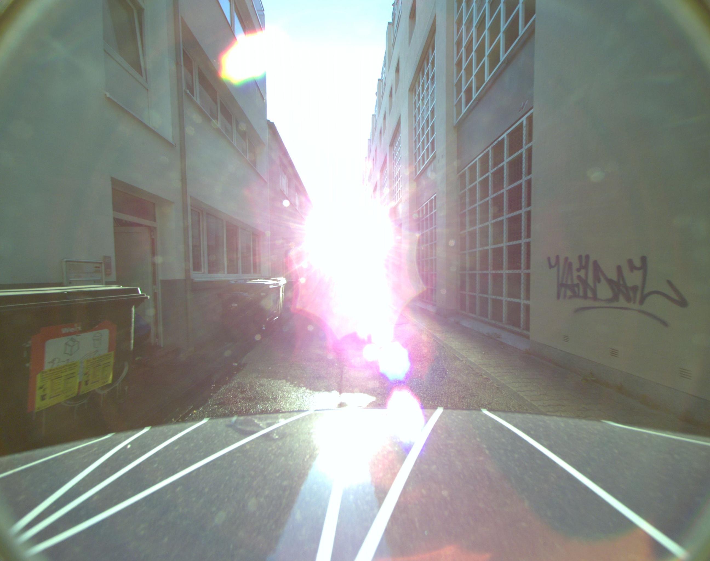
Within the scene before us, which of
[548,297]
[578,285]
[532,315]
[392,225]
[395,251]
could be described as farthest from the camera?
[395,251]

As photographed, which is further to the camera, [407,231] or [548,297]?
[407,231]

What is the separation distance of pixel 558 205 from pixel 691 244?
1579 mm

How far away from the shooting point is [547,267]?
389 cm

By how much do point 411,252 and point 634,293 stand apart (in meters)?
9.60

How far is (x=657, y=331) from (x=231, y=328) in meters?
6.28

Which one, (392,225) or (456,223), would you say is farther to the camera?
(392,225)

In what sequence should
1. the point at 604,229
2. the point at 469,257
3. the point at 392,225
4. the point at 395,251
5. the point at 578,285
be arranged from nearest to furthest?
the point at 604,229 → the point at 578,285 → the point at 469,257 → the point at 392,225 → the point at 395,251

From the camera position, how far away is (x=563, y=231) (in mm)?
3552

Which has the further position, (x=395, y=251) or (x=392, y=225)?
(x=395, y=251)

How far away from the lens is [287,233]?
12283 millimetres

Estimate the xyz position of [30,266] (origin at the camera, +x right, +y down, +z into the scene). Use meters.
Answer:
(-3.15, -0.16, 2.41)

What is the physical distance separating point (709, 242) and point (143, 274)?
22.9 feet

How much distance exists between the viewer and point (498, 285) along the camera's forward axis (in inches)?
230

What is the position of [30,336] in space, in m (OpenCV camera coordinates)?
(-2.29, 0.37, 1.75)

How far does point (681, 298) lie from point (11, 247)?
20.4 feet

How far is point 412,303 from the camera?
12250mm

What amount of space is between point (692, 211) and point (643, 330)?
121cm

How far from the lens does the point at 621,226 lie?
9.25 ft

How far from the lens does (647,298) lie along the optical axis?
8.56 ft

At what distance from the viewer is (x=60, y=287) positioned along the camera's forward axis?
2.63m

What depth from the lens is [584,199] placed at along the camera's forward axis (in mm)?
3230

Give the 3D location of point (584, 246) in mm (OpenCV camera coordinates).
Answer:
(3007, -485, 3293)
